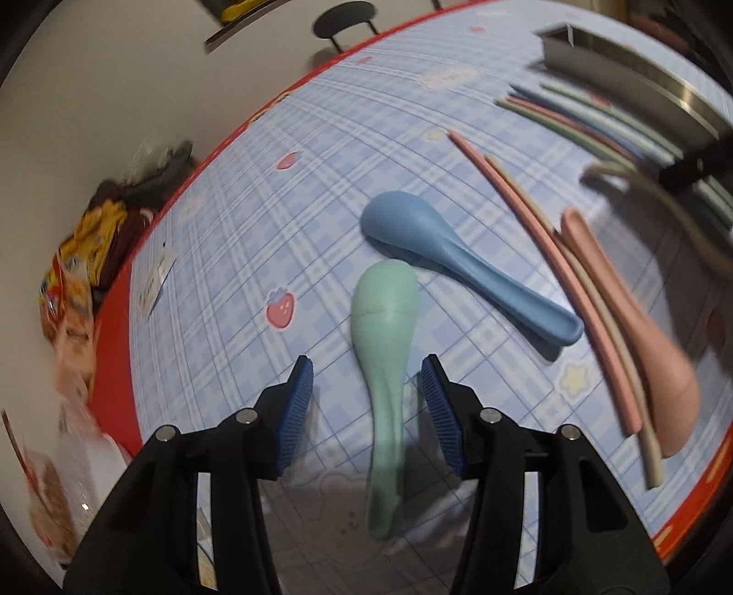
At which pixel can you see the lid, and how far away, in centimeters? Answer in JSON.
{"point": null, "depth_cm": null}
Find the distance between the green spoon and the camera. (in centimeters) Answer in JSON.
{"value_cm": 13.0}
